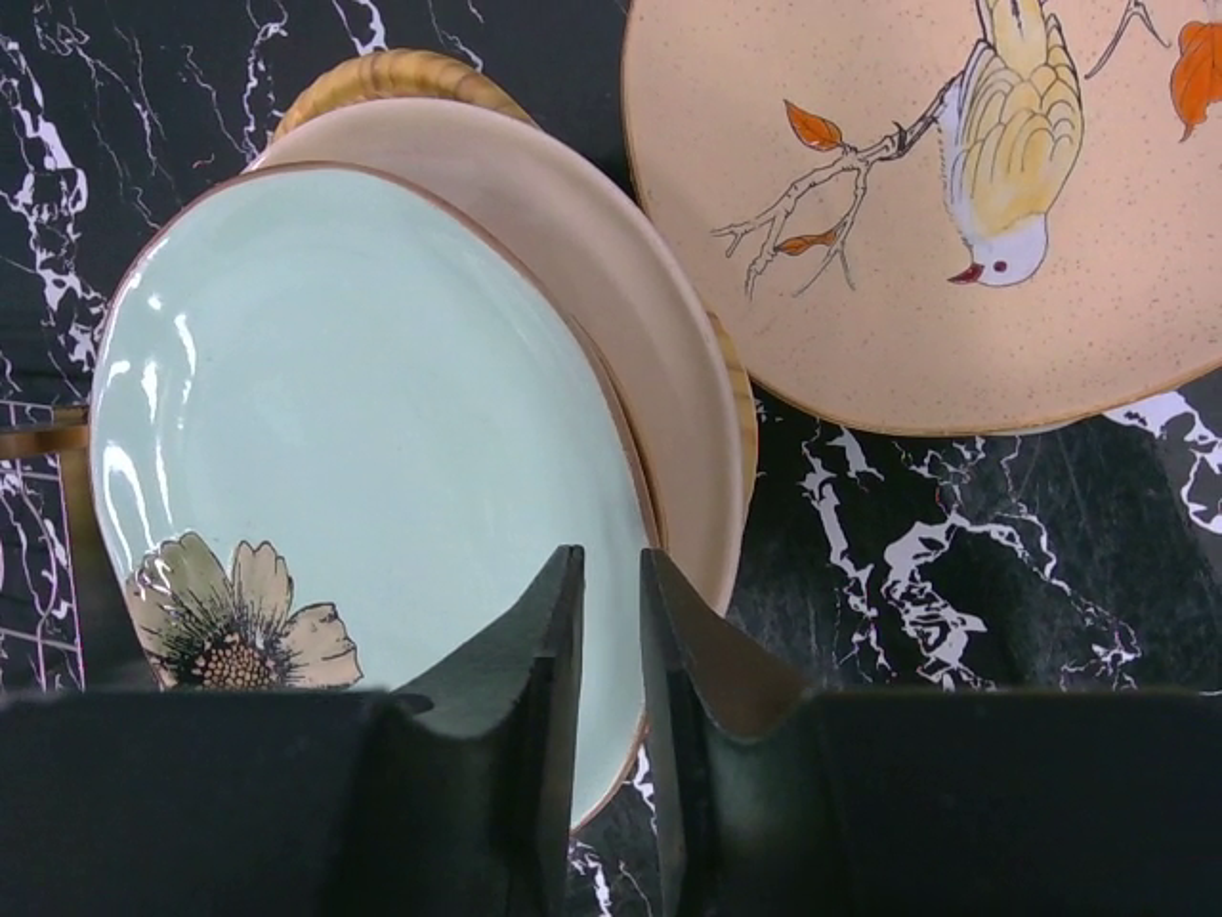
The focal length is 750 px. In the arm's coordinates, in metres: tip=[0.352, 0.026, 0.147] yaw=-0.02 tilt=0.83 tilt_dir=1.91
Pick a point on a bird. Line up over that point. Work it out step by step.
Bird: at (1012, 125)
Where the gripper would land: (656, 535)
Error right in the picture ≈ 0.081 m
Error up in the picture ≈ 0.110 m
Picture right, in the arm's axes = (cos(yaw), sin(yaw)) = (cos(-0.02), sin(-0.02)) = (1.000, -0.020)
Picture up, in the arm's axes = (-sin(yaw), cos(yaw)) = (0.020, 1.000)
Move = error right · picture right + error up · picture up = 0.081 · (1.000, -0.020) + 0.110 · (0.020, 1.000) = (0.083, 0.108) m
Target = tip + move = (0.352, 0.026) + (0.083, 0.108) = (0.435, 0.134) m
Distance to move = √(0.083² + 0.108²) = 0.136 m
Lined up already (within 0.02 m)? 0.136 ≥ 0.02, so no
